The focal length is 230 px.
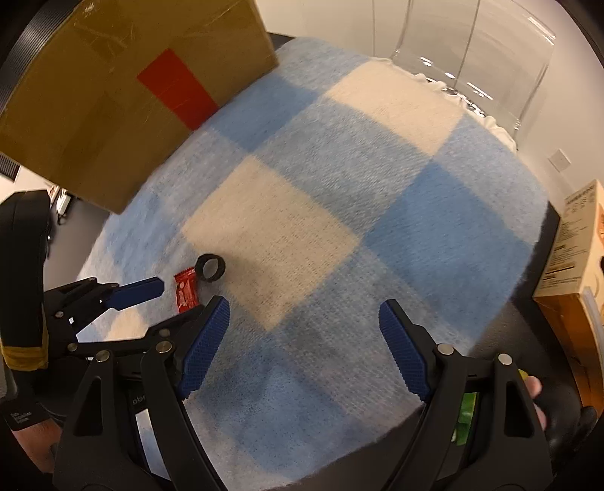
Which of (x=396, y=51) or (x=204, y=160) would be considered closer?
(x=204, y=160)

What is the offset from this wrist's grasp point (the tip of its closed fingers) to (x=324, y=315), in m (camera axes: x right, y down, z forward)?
(0.014, 0.019, 0.034)

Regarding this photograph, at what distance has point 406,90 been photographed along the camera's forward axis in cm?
19.6

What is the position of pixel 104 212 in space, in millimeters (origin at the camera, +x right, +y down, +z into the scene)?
(-296, -39, 250)

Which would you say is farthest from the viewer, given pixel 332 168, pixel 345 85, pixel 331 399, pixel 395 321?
pixel 345 85

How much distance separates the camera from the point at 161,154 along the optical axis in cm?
22.4

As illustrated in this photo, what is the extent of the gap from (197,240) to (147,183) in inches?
4.63

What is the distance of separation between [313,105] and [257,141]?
0.069 m

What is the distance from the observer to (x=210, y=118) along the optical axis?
0.236m

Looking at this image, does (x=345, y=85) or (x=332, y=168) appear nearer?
(x=332, y=168)

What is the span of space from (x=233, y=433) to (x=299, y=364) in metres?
0.103

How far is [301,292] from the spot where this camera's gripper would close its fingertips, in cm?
4.2

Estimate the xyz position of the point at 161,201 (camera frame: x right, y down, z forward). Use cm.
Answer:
(-15.5, -4.1, 22.0)

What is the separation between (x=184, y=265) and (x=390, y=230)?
0.183 metres

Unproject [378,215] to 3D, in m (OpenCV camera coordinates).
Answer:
(0.059, -0.018, 0.173)

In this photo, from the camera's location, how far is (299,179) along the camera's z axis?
0.193 metres

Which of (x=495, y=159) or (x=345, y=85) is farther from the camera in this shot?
(x=345, y=85)

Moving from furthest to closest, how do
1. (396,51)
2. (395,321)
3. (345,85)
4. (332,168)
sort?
(396,51) → (345,85) → (332,168) → (395,321)

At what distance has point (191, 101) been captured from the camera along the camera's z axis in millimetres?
203

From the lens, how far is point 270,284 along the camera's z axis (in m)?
0.177

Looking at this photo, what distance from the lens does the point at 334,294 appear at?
166mm

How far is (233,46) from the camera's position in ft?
0.586

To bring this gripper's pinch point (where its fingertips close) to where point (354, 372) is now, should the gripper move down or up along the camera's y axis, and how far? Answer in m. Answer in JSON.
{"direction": "down", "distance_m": 0.062}

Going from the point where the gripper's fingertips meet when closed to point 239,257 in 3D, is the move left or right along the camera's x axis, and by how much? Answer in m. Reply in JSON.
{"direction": "left", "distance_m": 0.053}

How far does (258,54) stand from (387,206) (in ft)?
0.746

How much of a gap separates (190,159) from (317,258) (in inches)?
6.98

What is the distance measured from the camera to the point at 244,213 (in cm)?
19.6
